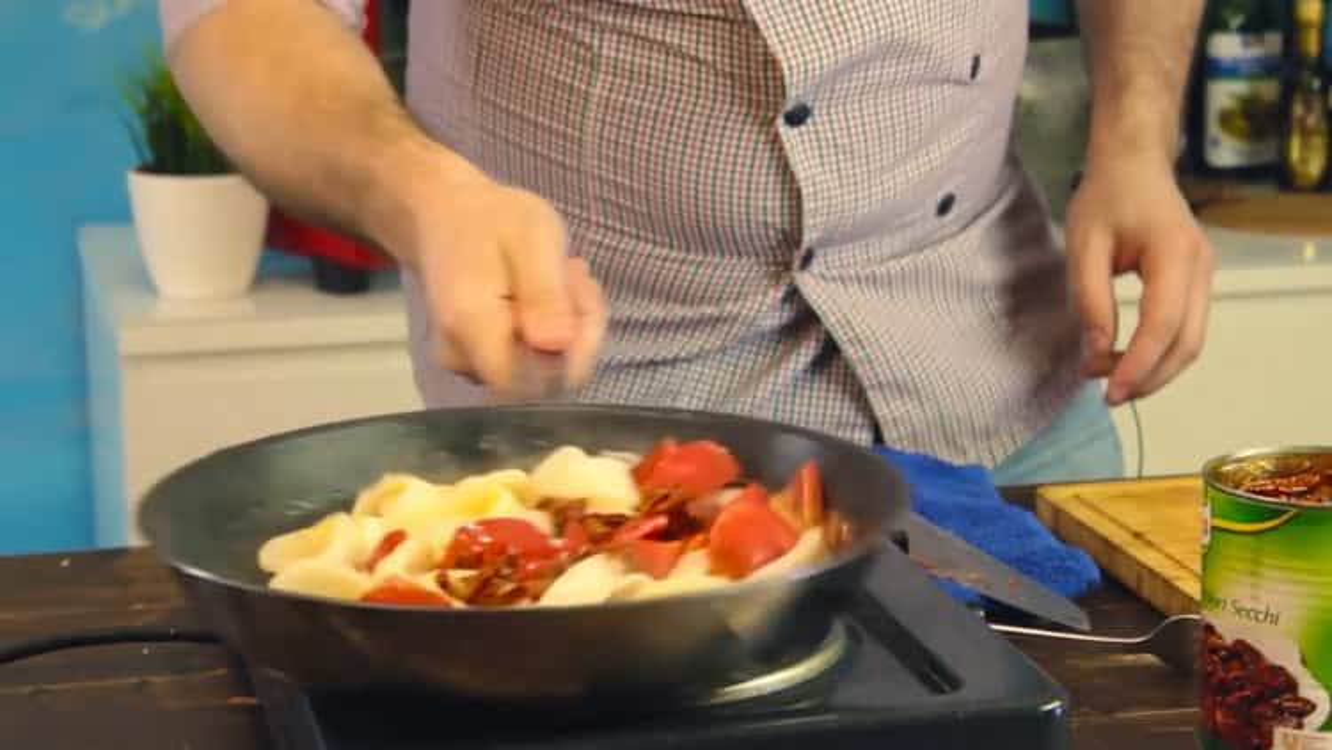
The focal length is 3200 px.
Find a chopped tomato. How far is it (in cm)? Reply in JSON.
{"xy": [498, 542], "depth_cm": 119.6}
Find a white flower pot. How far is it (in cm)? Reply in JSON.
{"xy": [198, 231], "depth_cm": 243.5}
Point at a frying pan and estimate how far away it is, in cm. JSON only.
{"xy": [501, 638], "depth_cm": 108.6}
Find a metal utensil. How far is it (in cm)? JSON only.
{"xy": [1151, 642], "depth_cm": 135.8}
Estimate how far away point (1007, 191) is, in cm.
181.6
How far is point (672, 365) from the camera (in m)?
1.68
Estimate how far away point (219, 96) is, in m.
1.53
